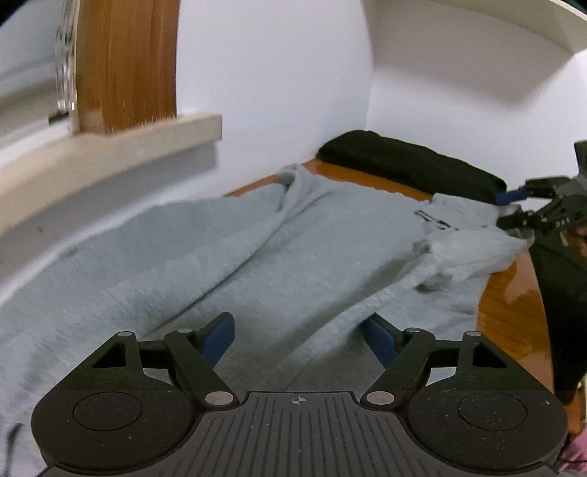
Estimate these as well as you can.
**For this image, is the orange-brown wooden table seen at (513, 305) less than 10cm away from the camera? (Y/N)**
N

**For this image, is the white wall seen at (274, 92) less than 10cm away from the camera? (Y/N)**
N

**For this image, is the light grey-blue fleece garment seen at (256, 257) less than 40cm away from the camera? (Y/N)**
Y

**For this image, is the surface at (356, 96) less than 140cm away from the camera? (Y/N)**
Y

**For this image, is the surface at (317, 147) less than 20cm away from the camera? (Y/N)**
N

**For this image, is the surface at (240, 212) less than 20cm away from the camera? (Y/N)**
N

